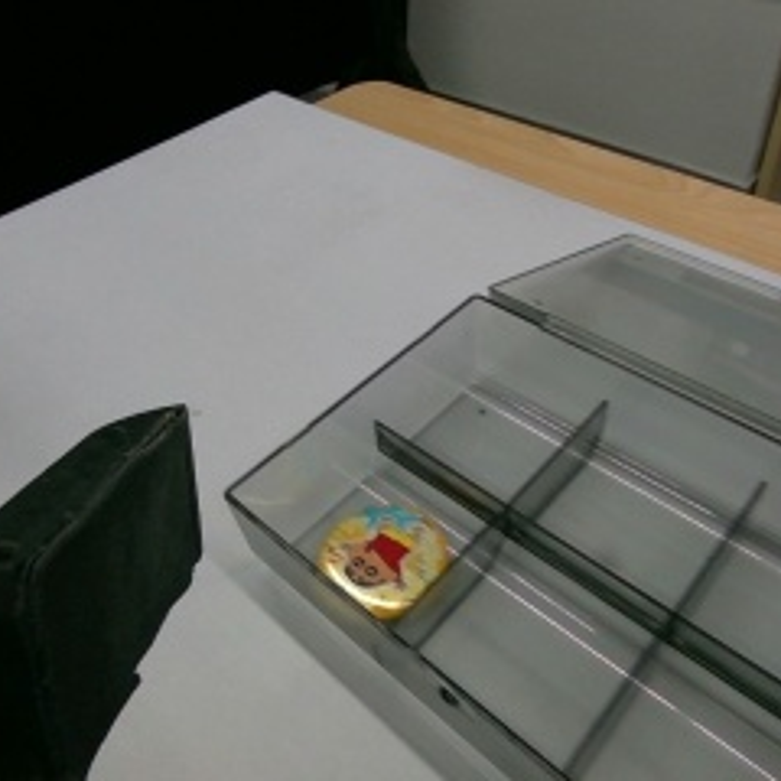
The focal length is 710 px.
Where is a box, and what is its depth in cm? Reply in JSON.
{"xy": [616, 642], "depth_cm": 21.5}
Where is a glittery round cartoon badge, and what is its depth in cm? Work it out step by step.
Pixel: (382, 558)
Edge pixels: (346, 518), (425, 587)
Apparent size = √((425 − 346)² + (587 − 518)²) = 105 px
Physical size ≈ 3.7 cm
Depth = focal length × physical size / apparent size = 710 × 3.7 / 105 = 25.0 cm
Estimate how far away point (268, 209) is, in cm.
41.7
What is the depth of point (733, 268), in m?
0.345
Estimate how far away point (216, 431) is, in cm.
29.4
